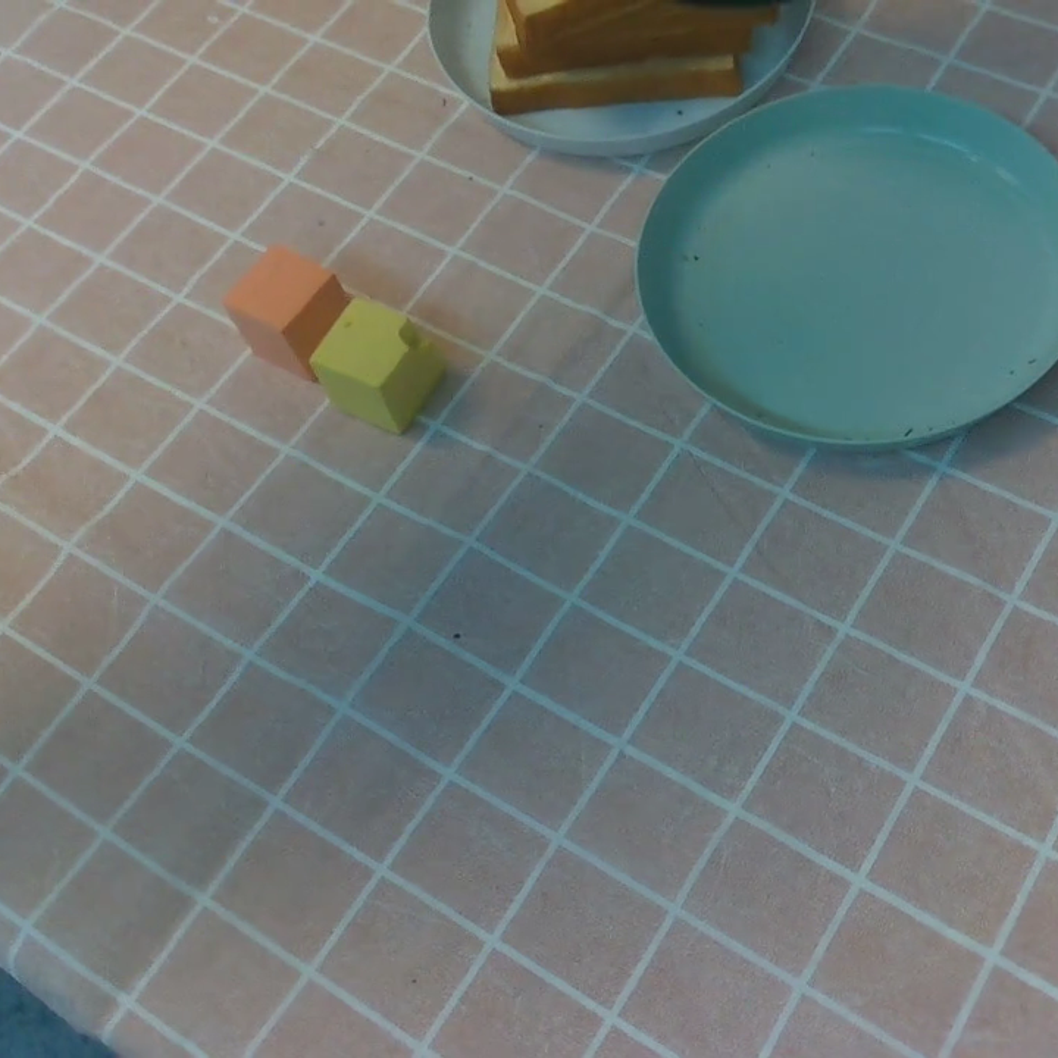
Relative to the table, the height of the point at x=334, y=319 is 22 millimeters.
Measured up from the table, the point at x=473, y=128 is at 0 millimeters.
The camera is 454 millimeters above the table.
